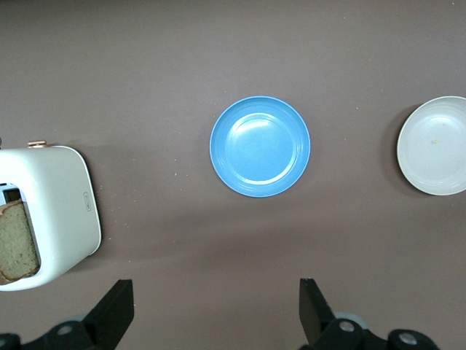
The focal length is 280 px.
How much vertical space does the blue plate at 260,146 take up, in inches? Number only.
0.7

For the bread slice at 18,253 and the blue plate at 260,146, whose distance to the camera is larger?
blue plate

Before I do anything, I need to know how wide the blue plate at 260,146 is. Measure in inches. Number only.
7.8

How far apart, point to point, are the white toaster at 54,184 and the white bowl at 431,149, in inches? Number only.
28.0

